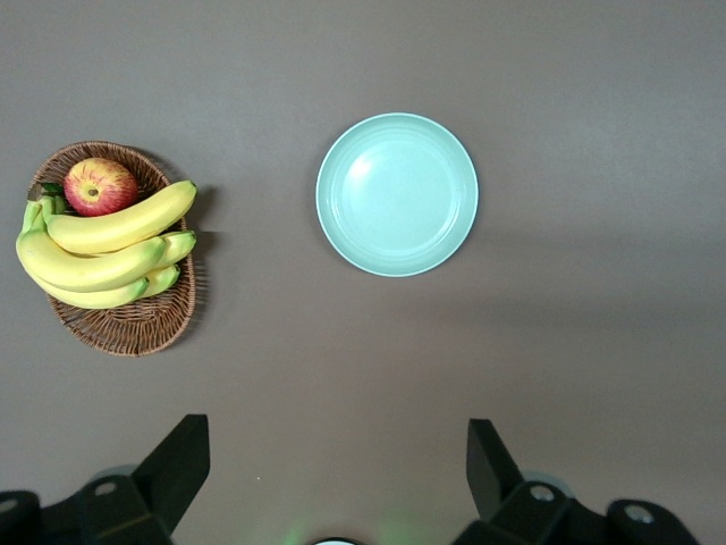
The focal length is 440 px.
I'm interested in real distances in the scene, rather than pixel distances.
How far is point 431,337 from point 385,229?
0.16 metres

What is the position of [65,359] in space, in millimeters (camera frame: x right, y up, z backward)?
(-435, -118, -629)

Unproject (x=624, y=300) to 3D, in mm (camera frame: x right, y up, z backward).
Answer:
(343, -30, -580)

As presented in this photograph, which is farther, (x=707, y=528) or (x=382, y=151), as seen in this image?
(x=707, y=528)

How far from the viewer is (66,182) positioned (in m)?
0.50

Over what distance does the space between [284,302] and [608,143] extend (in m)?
0.46

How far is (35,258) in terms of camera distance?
1.613 ft

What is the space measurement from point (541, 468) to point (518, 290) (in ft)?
0.90

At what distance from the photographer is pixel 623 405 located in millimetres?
612

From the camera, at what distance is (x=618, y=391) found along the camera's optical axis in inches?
23.92

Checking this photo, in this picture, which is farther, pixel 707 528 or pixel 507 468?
pixel 707 528

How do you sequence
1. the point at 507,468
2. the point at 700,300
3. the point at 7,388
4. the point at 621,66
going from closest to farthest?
the point at 507,468 → the point at 621,66 → the point at 700,300 → the point at 7,388

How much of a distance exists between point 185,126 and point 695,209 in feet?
2.14

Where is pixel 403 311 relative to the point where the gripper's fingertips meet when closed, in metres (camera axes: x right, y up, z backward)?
(0.060, 0.016, -0.430)

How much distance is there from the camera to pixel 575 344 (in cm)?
59.6

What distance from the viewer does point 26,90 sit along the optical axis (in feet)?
1.79

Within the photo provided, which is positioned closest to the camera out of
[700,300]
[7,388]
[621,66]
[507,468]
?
[507,468]

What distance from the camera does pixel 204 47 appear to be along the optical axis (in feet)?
1.73

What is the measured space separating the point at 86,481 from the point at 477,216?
0.70 metres

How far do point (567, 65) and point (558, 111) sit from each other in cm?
5.3

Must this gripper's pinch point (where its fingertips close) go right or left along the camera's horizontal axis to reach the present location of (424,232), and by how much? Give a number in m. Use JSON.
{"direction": "right", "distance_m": 0.085}

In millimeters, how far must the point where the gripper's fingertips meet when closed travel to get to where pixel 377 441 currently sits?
507

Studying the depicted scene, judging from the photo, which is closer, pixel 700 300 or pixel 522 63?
pixel 522 63

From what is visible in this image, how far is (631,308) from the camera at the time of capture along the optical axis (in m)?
0.58

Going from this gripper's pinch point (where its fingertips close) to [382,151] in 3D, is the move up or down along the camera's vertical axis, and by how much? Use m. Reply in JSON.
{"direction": "up", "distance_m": 0.218}

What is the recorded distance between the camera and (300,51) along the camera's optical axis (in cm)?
52.6

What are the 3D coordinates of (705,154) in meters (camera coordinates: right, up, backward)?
(0.416, 0.150, -0.536)
